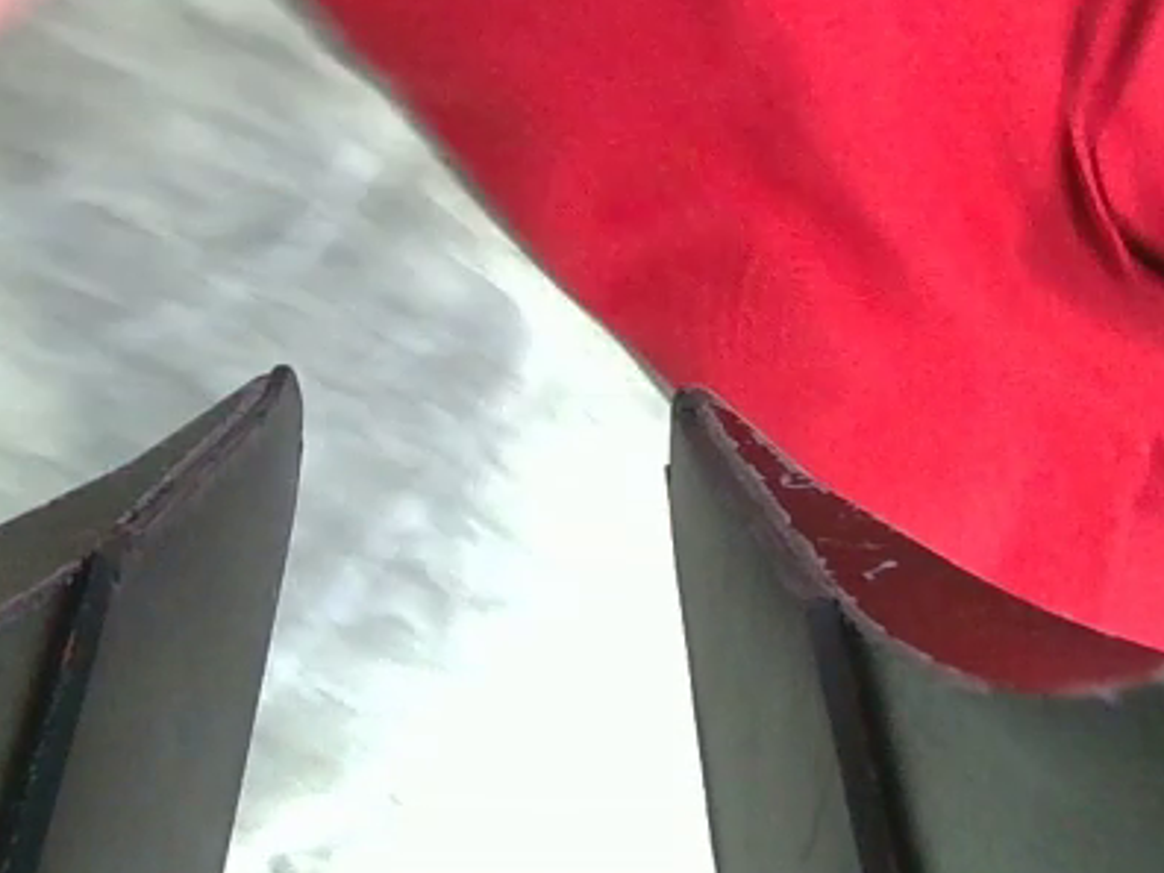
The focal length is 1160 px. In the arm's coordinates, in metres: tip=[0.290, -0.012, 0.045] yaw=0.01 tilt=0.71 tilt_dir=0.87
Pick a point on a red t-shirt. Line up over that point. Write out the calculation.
Red t-shirt: at (915, 60)
Where the gripper would land: (379, 312)
Gap right in the image ≈ 0.102 m
Gap up in the image ≈ 0.032 m
Image right, in the arm's axes = (cos(yaw), sin(yaw)) = (cos(0.01), sin(0.01)) = (1.000, 0.010)
Image up, in the arm's axes = (-sin(yaw), cos(yaw)) = (-0.010, 1.000)
Move = gap right × image right + gap up × image up = 0.102 × (1.000, 0.010) + 0.032 × (-0.010, 1.000) = (0.102, 0.033) m
Target = tip + move = (0.290, -0.012) + (0.102, 0.033) = (0.392, 0.021) m
Length of the move = √(0.102² + 0.033²) = 0.107 m
Already lined up (within 0.02 m)? 0.107 ≥ 0.02, so no
